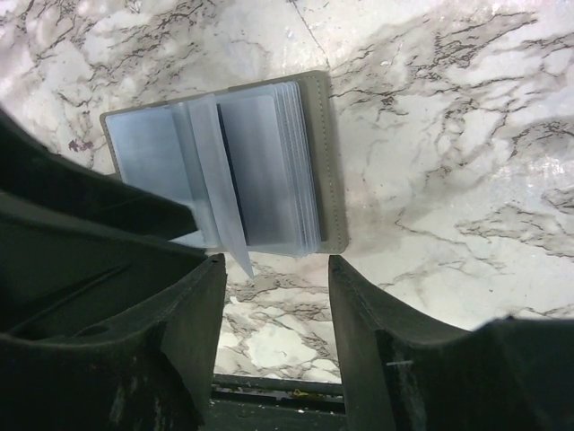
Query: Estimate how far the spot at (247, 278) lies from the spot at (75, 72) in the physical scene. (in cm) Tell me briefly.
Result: About 18.5 centimeters apart.
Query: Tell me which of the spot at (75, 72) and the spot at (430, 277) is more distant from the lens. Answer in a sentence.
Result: The farther one is the spot at (75, 72).
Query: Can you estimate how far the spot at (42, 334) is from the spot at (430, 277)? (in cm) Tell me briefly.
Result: About 19.0 centimeters, straight-line.
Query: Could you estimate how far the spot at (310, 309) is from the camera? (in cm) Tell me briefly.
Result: 24.2 centimeters or so.
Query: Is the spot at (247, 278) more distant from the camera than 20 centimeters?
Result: Yes.
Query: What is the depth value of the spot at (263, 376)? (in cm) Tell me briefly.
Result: Around 28.3 centimeters.
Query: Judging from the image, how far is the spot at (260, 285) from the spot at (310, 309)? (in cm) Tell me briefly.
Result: Approximately 3.9 centimeters.
